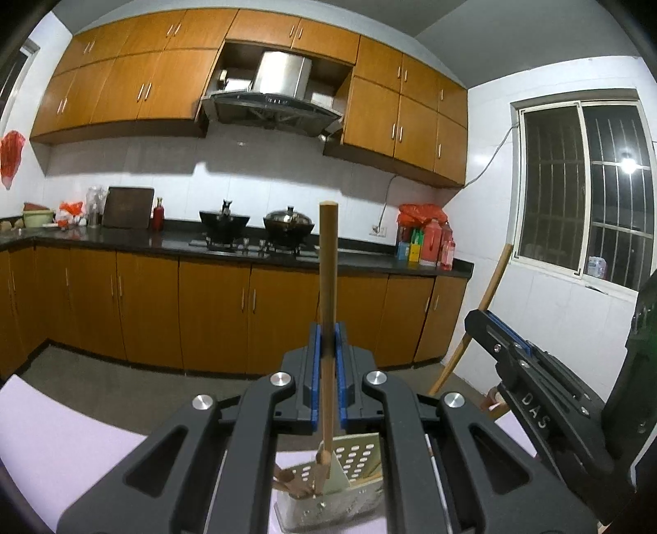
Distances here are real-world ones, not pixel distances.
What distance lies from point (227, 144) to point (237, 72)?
0.632 meters

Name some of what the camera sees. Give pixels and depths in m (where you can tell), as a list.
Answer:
- lilac mat (61, 435)
- upright wooden chopstick (328, 263)
- pale perforated utensil holder (359, 456): 0.227 m

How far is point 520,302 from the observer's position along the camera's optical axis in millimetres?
1297

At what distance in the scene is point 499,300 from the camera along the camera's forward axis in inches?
57.62

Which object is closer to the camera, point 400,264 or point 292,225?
point 292,225

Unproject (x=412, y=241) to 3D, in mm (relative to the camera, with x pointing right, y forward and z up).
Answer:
(706, 2028, 221)

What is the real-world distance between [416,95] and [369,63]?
0.435m

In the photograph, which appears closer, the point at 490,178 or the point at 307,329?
the point at 307,329

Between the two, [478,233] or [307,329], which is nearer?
[307,329]

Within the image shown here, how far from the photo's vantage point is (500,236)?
4.897ft

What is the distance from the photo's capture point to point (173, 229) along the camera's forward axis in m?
1.528

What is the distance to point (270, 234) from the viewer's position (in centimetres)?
151.9

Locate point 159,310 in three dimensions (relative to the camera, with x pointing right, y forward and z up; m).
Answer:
(-0.898, 1.115, -0.225)

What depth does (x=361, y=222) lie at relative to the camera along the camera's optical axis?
2008 millimetres

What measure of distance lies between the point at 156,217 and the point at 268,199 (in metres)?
0.834

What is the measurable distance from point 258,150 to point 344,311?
1274 mm

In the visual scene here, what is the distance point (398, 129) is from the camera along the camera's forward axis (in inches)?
60.46

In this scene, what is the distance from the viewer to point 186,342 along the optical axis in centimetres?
120.1
